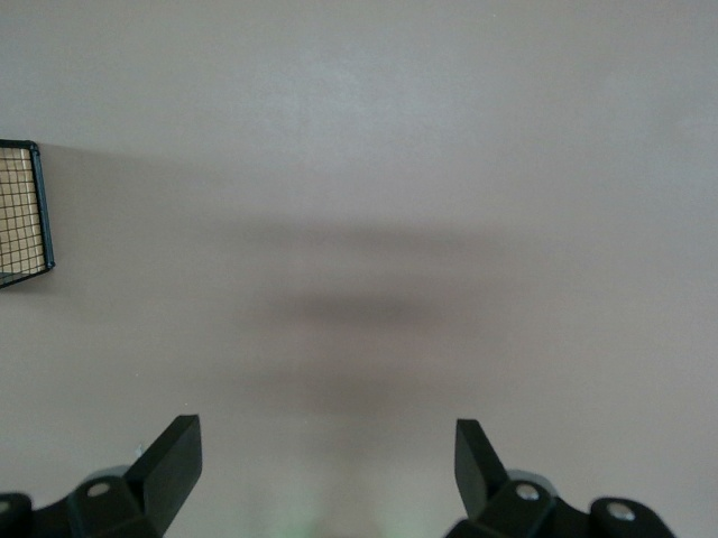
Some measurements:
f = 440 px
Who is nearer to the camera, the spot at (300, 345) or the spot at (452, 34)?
spot at (452, 34)
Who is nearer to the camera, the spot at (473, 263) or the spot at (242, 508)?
spot at (473, 263)
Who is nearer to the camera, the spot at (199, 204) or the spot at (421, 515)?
spot at (199, 204)
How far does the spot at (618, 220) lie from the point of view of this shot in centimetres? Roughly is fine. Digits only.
54
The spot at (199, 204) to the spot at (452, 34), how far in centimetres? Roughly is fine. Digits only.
36
